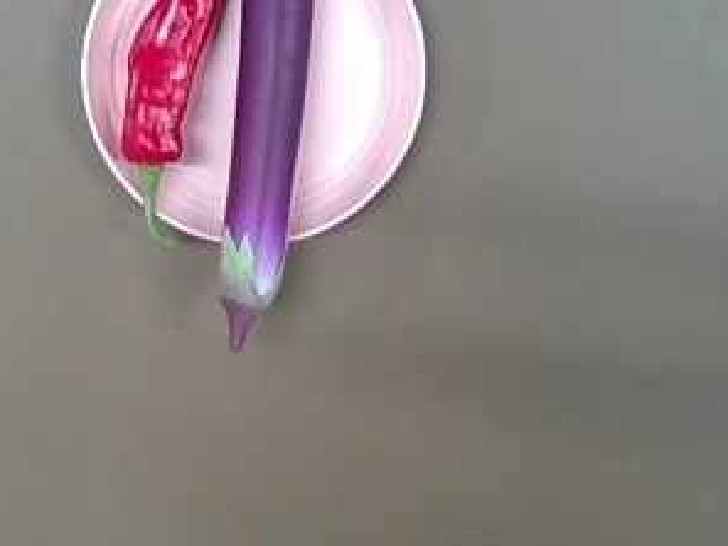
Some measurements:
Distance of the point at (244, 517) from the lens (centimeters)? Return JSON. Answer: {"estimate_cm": 63.5}
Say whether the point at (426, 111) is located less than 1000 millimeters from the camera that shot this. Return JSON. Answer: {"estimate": true}
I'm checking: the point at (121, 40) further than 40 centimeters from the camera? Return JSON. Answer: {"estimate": true}
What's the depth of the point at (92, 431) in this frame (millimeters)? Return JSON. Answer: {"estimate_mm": 611}
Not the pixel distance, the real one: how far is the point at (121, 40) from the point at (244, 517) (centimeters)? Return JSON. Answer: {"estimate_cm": 31.9}
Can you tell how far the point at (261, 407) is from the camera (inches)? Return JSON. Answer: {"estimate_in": 24.3}
